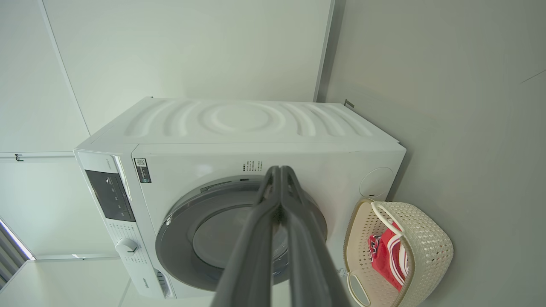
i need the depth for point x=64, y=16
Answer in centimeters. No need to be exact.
About 72 cm from the camera.
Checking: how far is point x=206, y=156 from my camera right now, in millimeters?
422 mm or so.
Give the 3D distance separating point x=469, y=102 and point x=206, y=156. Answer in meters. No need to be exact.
Approximately 0.49 m.
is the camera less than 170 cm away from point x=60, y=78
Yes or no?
Yes.
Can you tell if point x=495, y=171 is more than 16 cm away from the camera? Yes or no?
Yes.
